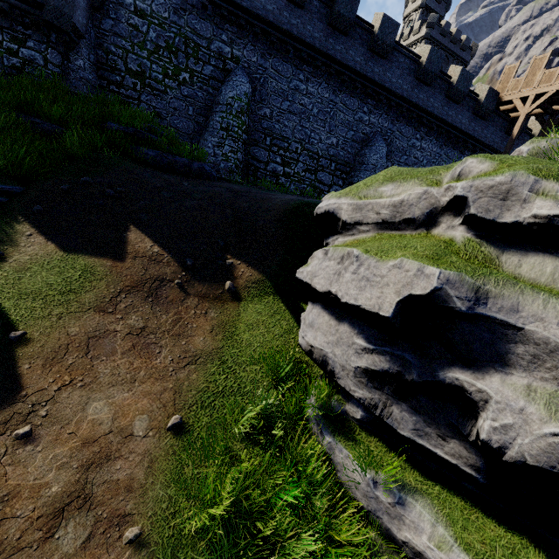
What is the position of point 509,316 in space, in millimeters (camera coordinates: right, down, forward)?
(2617, 422, 3178)

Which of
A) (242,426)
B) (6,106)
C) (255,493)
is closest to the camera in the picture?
(255,493)

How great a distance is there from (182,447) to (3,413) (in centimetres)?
259

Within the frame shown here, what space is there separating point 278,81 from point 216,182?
947 cm

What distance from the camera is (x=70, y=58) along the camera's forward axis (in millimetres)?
13070

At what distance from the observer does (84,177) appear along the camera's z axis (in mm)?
8570

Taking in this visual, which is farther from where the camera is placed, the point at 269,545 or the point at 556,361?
the point at 269,545

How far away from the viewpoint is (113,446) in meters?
4.24

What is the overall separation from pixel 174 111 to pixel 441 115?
18.7 m

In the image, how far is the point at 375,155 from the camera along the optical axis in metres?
19.5

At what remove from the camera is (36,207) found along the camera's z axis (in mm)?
7199

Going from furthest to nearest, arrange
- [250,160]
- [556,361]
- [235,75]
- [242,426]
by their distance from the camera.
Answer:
[250,160]
[235,75]
[242,426]
[556,361]

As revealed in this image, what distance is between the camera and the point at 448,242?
164 inches

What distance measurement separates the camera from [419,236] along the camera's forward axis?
180 inches

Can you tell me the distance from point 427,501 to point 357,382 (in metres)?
1.82

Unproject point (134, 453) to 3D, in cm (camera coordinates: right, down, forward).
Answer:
(-221, 267, 428)

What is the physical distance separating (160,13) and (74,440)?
19414mm

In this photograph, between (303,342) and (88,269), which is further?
(88,269)

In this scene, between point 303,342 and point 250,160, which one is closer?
point 303,342

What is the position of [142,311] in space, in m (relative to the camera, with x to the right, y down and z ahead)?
(-3.16, 0.74, 6.46)

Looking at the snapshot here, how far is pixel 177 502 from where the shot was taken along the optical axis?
159 inches

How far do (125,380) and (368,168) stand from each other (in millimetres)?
19698

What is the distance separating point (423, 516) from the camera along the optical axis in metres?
3.93
